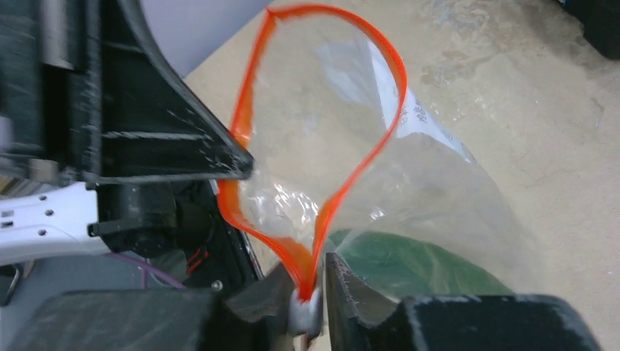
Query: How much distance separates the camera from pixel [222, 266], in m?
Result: 0.407 meters
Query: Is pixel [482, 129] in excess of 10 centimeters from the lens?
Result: Yes
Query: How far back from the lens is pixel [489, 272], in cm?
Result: 29.9 centimeters
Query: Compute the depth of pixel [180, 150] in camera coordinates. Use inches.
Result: 6.7 inches
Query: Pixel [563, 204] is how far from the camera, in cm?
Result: 28.6 centimeters
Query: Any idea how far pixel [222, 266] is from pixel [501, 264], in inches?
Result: 12.4 inches
